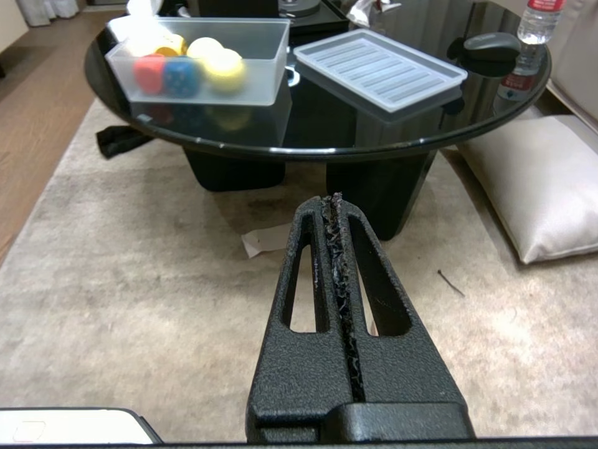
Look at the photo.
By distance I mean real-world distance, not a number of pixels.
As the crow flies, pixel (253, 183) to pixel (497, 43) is 640 millimetres.
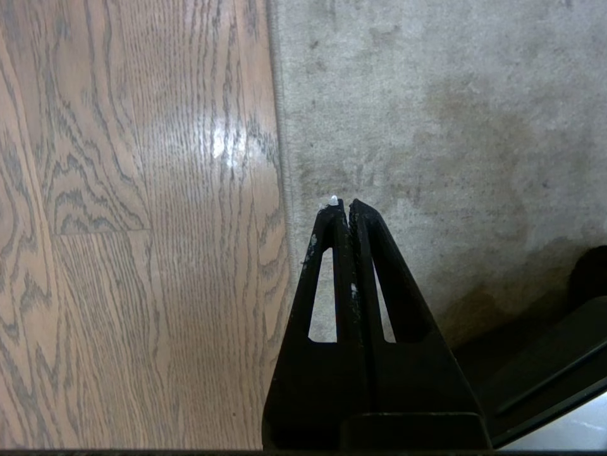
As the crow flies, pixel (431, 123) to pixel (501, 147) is 83 millimetres.
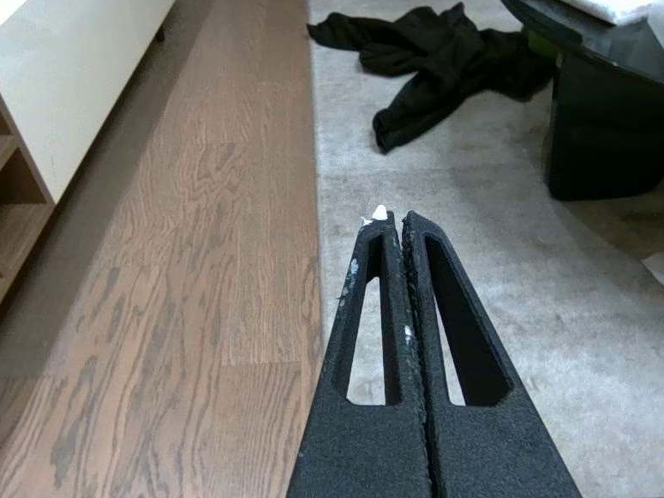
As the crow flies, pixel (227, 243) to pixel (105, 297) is 229 millimetres.
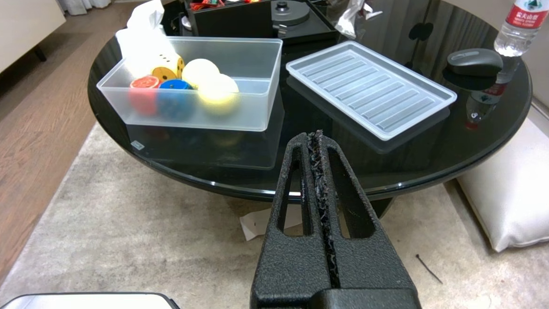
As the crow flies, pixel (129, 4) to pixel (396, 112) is 2173 millimetres.
